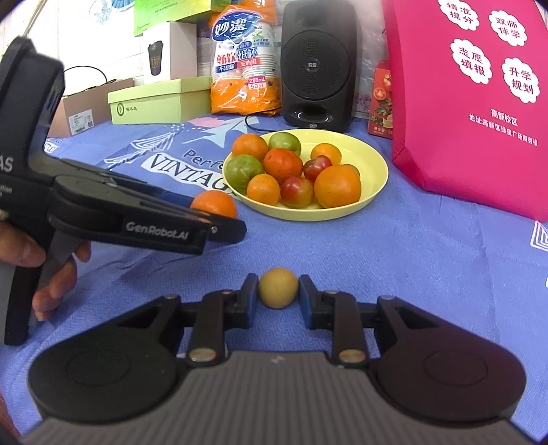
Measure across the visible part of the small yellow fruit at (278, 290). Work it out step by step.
Actual span ≈ 2.3 cm
Endpoints: (278, 267), (278, 309)
Span in pixels = 309 − 267 = 42 px
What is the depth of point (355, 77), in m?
0.340
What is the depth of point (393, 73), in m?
0.278
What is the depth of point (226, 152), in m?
0.344
